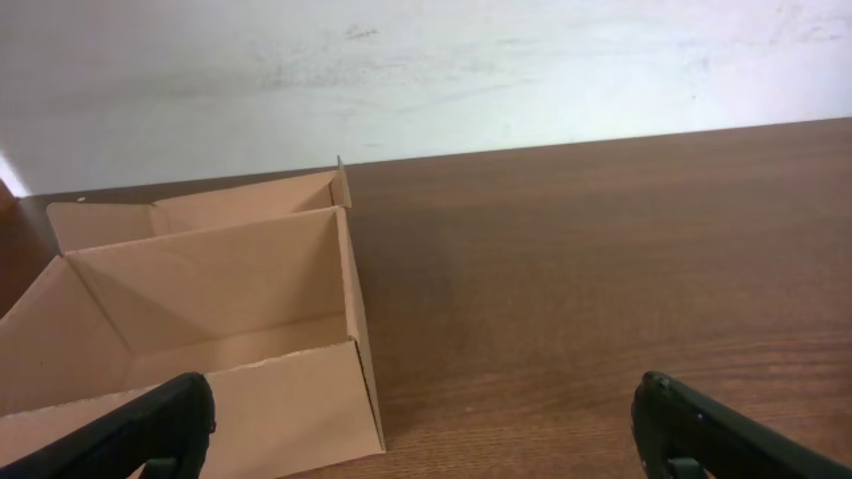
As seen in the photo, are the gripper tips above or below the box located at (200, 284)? The gripper tips appear below the box located at (200, 284) in the photo.
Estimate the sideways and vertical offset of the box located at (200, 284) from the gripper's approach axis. The alignment correction needed for the box located at (200, 284) in the gripper's own frame is 171 mm left and 100 mm down.
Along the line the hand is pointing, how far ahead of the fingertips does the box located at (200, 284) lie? The fingertips would draw even with the box located at (200, 284) after a forward move of 205 mm.
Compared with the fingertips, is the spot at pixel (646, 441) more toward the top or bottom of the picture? The spot at pixel (646, 441) is nearer the bottom of the picture than the fingertips.
